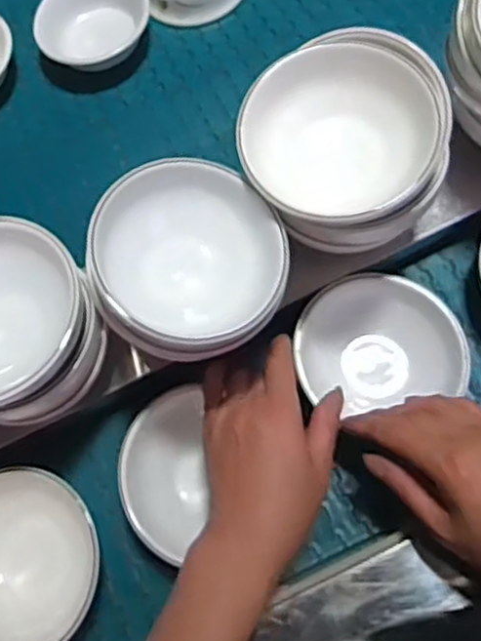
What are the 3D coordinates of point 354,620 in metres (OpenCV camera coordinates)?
(0.064, 0.175, 0.469)

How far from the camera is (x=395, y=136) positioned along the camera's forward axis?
0.42 meters

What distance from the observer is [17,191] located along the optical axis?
1.955 feet

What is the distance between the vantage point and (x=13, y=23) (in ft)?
2.09

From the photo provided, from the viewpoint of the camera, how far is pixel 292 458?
0.43 m

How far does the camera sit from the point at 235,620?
401 mm

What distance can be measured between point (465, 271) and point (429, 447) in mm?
191

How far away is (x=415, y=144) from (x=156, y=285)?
7.02 inches

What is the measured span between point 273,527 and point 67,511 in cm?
18.2

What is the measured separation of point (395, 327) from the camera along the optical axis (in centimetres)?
51.9

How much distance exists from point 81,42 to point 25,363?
34.1 centimetres

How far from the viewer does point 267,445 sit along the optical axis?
1.403 ft

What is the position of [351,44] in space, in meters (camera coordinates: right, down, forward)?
(0.066, -0.166, 0.401)

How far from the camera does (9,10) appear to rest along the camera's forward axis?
0.64 metres

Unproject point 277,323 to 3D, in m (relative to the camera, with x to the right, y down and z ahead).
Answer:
(0.024, -0.002, 0.503)

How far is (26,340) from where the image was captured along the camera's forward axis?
0.43m

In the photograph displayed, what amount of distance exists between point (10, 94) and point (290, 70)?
0.33 meters

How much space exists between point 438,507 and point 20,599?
11.33 inches
